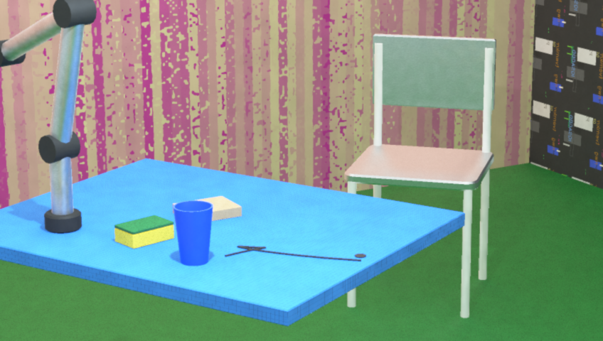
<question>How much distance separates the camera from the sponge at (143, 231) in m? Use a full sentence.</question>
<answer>The estimated depth of the sponge at (143, 231) from the camera is 2.82 meters.</answer>
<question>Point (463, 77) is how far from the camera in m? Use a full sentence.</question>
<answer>Looking through the camera, point (463, 77) is about 4.97 meters away.</answer>
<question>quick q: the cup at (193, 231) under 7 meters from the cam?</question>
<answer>Yes.</answer>
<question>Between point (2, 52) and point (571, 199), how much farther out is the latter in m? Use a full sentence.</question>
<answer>Point (571, 199) is more remote from the camera than point (2, 52) by 2.93 meters.</answer>
